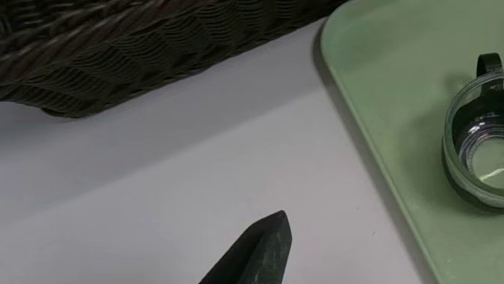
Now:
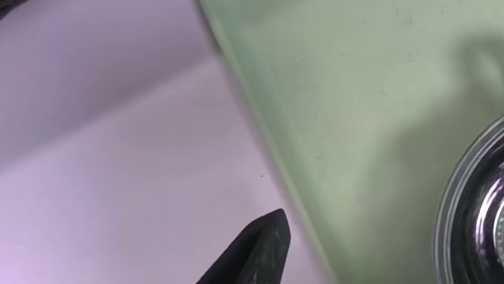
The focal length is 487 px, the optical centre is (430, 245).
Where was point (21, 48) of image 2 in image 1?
[215, 83]
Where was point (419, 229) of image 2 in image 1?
[431, 164]
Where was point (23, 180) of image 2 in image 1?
[207, 147]
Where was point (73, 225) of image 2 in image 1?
[235, 170]
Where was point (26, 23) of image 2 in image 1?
[219, 71]
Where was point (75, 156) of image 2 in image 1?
[240, 134]
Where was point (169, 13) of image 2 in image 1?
[298, 67]
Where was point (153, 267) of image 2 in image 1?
[281, 190]
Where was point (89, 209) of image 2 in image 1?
[246, 161]
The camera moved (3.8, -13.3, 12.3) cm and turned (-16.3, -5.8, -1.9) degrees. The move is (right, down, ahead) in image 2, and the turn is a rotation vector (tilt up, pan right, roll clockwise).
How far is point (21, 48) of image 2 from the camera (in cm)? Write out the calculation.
Match in image 1: (215, 83)
Lens distortion: too large to triangulate
Depth ≈ 17.3 cm
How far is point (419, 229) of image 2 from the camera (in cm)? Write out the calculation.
Match in image 1: (431, 164)
Lens distortion: small
With the camera's turn undone = (431, 164) rotated by (16.3, 5.8, 1.9) degrees = (489, 10)
Parallax in y = 10 − 229 = -219 px
Pixels from centre = 10 − 245 = -235 px
Depth = (focal length × move down − pixels from centre × move ahead) ÷ parallax = (487 × (-13.3) − (-235) × 12.3) ÷ (-219) = (-6477.1 − (-2890.5)) ÷ (-219) = -3586.6 ÷ (-219) = 16.4 cm
